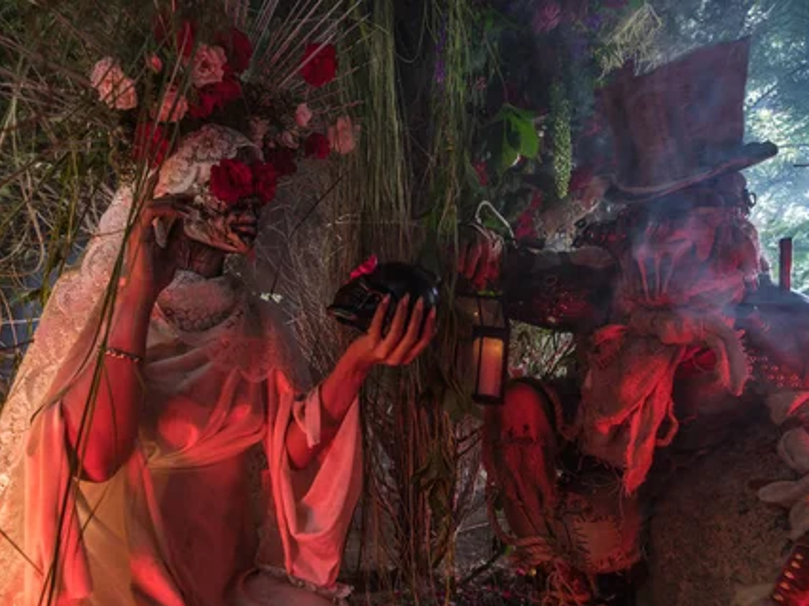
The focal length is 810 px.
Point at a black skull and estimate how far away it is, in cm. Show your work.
Position in the image: (379, 286)
Edge pixels: (328, 311), (432, 275)
Size in pixels = √((432 - 328)² + (311 - 275)²) = 110 px
Physical size ≈ 16.5 cm
Depth = focal length × physical size / size in pixels = 810 × 16.5 / 110 = 121.5 cm
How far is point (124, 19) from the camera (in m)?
1.198
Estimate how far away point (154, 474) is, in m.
1.274
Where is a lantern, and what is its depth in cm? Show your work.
Position in the image: (485, 347)
Edge pixels: (480, 292), (489, 404)
Size in pixels = √((489 - 480)² + (404 - 292)²) = 112 px
Physical size ≈ 21.8 cm
Depth = focal length × physical size / size in pixels = 810 × 21.8 / 112 = 157.7 cm
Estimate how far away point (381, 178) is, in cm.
161.3
